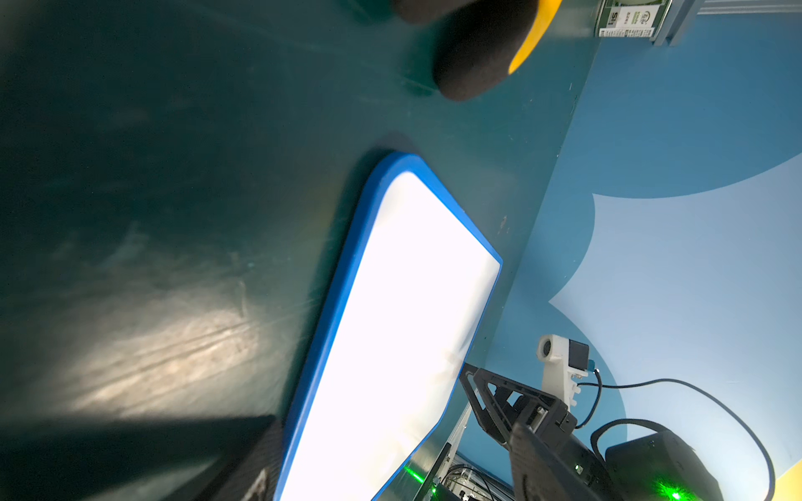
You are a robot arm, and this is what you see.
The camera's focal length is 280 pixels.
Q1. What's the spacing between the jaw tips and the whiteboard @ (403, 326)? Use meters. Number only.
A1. 0.062

